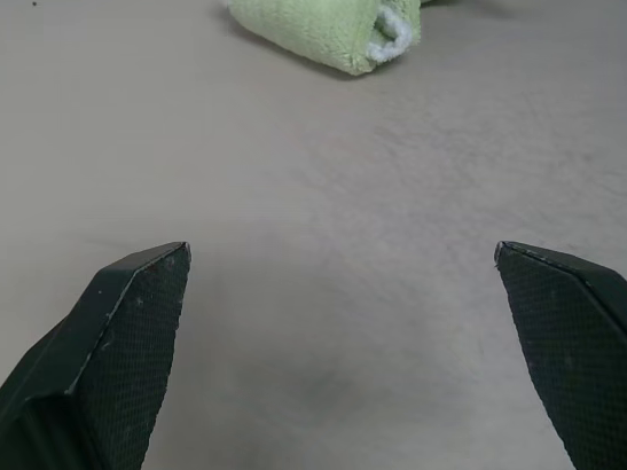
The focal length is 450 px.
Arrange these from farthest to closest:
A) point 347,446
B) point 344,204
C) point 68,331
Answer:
point 344,204
point 347,446
point 68,331

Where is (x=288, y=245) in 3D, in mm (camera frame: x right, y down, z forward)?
(-10, 4, 179)

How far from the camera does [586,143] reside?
0.698 ft

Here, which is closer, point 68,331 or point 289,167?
point 68,331

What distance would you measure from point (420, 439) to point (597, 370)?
0.271 ft

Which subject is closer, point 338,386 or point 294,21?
point 338,386

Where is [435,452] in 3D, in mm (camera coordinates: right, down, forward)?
(36, 65, 137)

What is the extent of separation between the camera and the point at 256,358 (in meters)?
0.152

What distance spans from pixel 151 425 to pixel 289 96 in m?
0.194

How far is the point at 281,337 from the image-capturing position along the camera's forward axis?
156mm

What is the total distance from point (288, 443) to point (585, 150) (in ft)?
0.601

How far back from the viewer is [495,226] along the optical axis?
186mm

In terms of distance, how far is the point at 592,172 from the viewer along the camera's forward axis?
20.3 centimetres

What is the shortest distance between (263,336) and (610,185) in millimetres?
163

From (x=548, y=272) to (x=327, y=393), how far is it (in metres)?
0.087

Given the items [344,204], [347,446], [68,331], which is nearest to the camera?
[68,331]

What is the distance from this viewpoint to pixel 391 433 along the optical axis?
0.141 metres

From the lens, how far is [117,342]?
66 millimetres

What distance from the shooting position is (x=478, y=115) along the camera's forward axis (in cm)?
22.4

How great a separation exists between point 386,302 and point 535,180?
0.092 metres

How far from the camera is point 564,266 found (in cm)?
7.9

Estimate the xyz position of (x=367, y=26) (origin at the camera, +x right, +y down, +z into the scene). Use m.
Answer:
(0.026, -0.103, 0.219)
